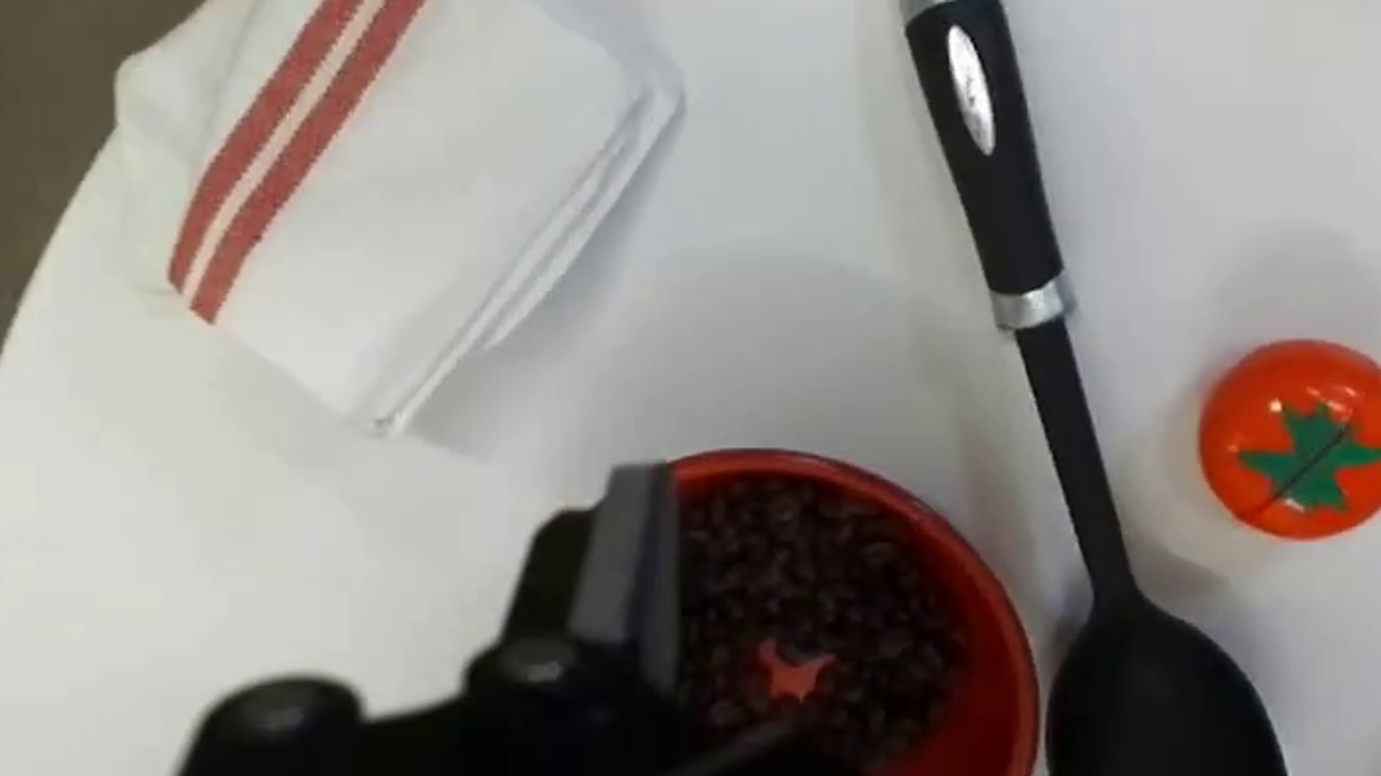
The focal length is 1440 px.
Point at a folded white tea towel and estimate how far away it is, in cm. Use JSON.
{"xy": [439, 158], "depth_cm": 44.0}
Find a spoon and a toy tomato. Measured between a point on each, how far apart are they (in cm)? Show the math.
Spoon: pixel (1067, 452), depth ≈ 44.2 cm
Toy tomato: pixel (1305, 439), depth ≈ 41.1 cm
Gap in the image plane ≈ 6.2 cm
Depth gap = 44.2 - 41.1 = 3.1 cm
Total distance = √(gap in the image plane² + depth gap²) = √(6.2² + 3.1²) = 6.9 cm
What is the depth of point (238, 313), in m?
0.451
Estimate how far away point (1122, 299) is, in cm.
45.6
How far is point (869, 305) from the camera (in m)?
0.473
